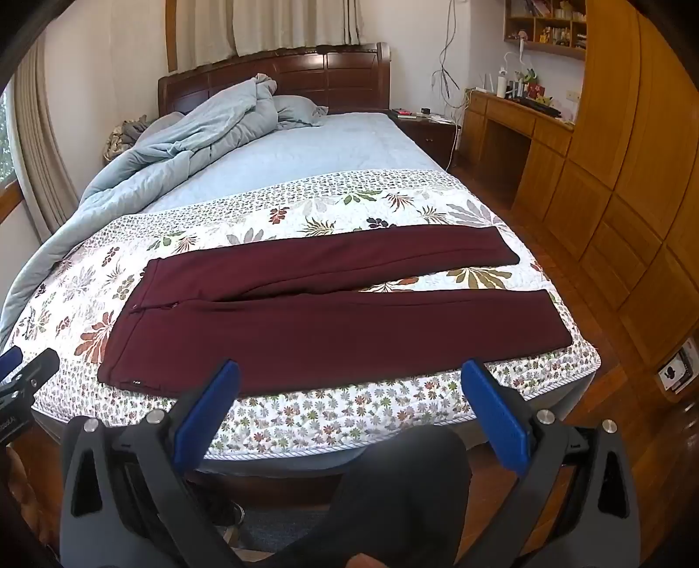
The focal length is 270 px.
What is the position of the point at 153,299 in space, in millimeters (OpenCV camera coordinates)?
(-397, 23, 426)

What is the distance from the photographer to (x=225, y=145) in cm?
106.9

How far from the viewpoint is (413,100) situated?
170.7cm

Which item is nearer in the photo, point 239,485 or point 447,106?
point 239,485

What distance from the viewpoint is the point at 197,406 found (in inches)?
3.02

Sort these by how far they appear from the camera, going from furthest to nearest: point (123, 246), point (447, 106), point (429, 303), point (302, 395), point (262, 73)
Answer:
1. point (447, 106)
2. point (262, 73)
3. point (123, 246)
4. point (429, 303)
5. point (302, 395)

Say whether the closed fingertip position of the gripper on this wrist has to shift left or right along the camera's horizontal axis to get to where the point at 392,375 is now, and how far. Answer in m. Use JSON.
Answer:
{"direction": "right", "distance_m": 0.053}

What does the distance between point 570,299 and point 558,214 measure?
0.491 m

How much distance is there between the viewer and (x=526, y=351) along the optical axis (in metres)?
0.348

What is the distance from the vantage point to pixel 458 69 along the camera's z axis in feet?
4.943

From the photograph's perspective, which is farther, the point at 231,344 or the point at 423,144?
the point at 423,144

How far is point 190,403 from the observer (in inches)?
3.03

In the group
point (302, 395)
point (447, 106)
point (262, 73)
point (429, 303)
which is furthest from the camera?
point (447, 106)

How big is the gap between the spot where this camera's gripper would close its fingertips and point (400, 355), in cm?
24.3

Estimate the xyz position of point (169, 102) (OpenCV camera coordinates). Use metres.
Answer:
(-1.431, -1.447, 1.334)

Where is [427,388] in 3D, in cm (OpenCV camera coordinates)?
(10.1, 13.5, 33.3)

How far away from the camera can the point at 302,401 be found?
323mm

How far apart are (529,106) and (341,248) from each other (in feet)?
5.933

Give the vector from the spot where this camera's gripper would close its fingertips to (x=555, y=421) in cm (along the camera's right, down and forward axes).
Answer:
(6.9, 1.0, -6.5)

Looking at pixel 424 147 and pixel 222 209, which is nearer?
pixel 222 209

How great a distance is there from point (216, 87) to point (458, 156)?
2.059 m

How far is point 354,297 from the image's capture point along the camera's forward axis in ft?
1.424

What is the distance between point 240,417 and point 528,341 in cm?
44.3

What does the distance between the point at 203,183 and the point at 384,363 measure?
94.4 centimetres

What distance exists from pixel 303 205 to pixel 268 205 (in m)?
0.101

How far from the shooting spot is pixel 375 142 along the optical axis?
3.493 feet

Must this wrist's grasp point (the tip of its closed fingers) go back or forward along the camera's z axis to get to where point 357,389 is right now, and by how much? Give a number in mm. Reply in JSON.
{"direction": "forward", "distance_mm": 206}
